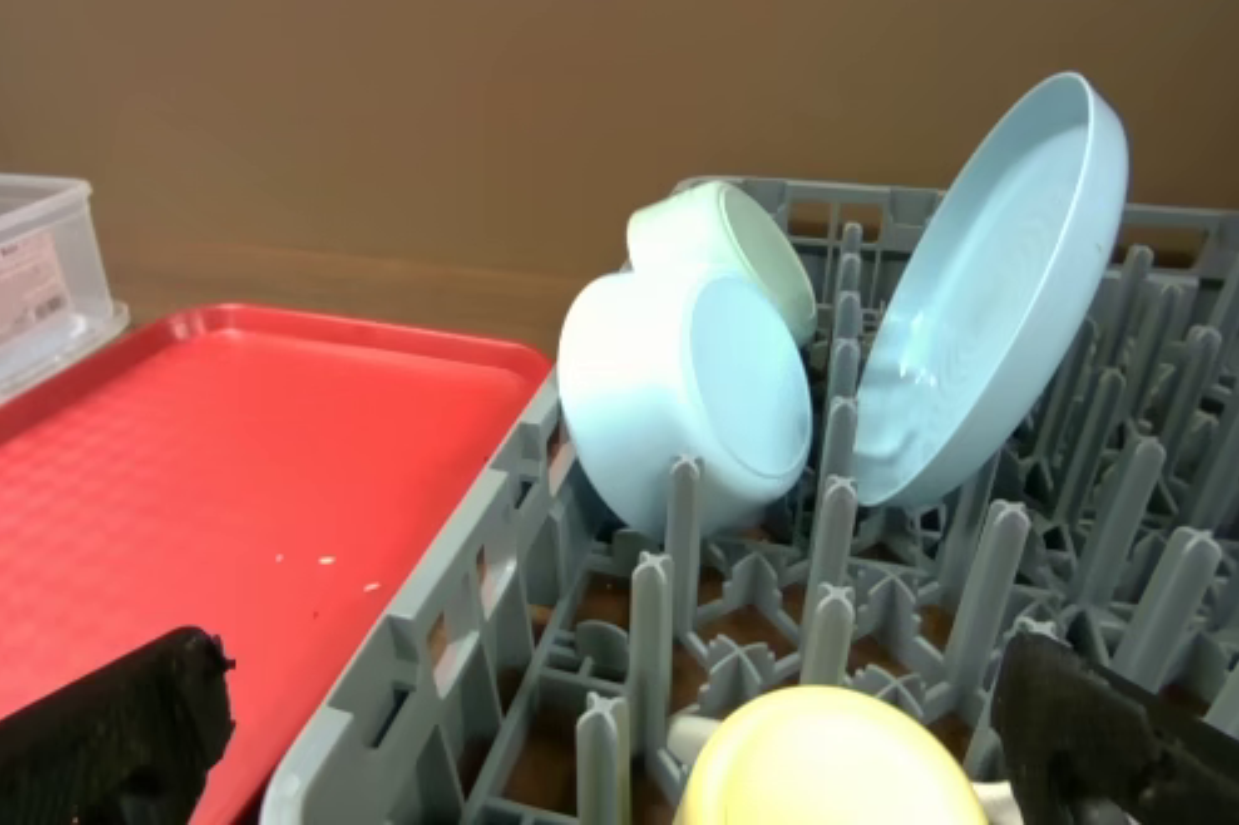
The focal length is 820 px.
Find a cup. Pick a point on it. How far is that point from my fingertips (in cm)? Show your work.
Where the fingertips would meet: at (606, 671), depth ≈ 9.5 cm
Cup: at (843, 763), depth ≈ 16.0 cm
Forward = object depth − fingertip depth = 16.0 − 9.5 = 6.5 cm
Right of the fingertips ≈ 4.7 cm
Down from the fingertips ≈ 4.3 cm
Straight-line distance = √(forward² + right² + down²) = √(6.5² + 4.7² + 4.3²) = 9.1 cm
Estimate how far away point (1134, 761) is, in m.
0.071
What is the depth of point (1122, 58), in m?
0.489
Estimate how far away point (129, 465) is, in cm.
43.5
